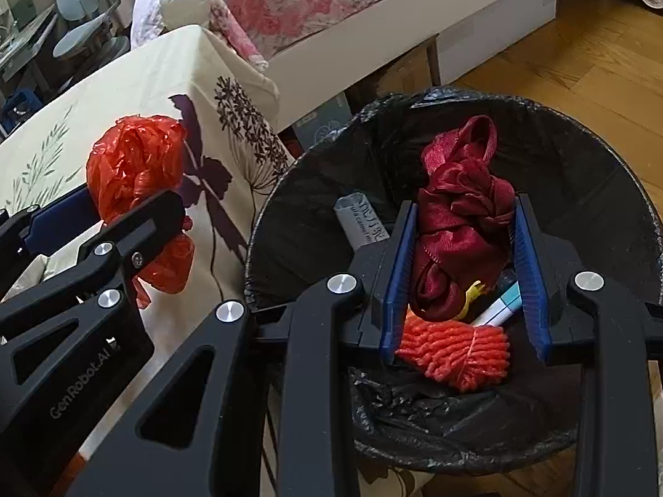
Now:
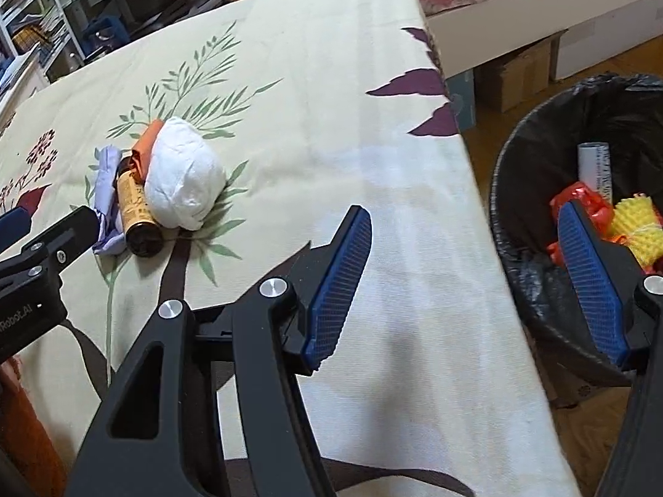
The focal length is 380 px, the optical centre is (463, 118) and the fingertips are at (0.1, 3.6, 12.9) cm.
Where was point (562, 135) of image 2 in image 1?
[348, 170]
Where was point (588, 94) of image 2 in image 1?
[362, 122]
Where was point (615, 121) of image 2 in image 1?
[410, 145]
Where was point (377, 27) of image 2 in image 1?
[153, 99]
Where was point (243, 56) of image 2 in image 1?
[67, 144]
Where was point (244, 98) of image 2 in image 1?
[60, 188]
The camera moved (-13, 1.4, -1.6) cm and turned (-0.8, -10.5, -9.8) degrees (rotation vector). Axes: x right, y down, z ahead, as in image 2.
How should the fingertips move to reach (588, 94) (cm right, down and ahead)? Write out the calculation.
Match in image 1: (362, 122)
Lens distortion: small
With the camera's turn undone = (362, 122) rotated by (0.8, 10.5, 9.8) degrees = (435, 106)
Parallax in x = 435 - 588 = -153 px
Pixels from centre = 435 - 463 = -28 px
Depth = (focal length * move right - pixels from centre * move ahead) / parallax = (380 * (-13) - (-28) * (-1.6)) / (-153) = (-4940 - 44.8) / (-153) = -4984.8 / (-153) = 32.6 cm
Right of the camera ≈ 11.1 cm
Down from the camera ≈ -2.2 cm
Offset = (right, down, depth) - fingertips = (11.1, -2.2, 32.6) - (0.1, 3.6, 12.9) = (11.0, -5.8, 19.7) cm
Would the fingertips close on that exact spot? no
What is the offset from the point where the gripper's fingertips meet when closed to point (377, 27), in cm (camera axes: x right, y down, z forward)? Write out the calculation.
Match in image 1: (153, 99)
Lens distortion: too large to triangulate
Depth by eye ≈ 28.4 cm
Right of the camera ≈ -6.7 cm
Down from the camera ≈ -7.1 cm
Offset = (right, down, depth) - fingertips = (-6.7, -7.1, 28.4) - (0.1, 3.6, 12.9) = (-6.8, -10.7, 15.5) cm
Would the fingertips close on that exact spot? no
